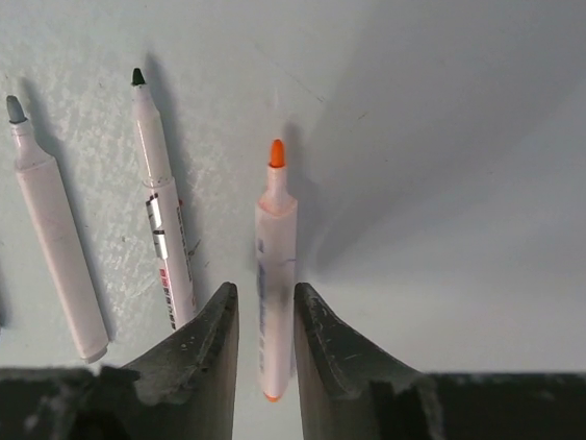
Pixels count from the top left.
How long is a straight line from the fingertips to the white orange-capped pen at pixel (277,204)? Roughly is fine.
3 centimeters
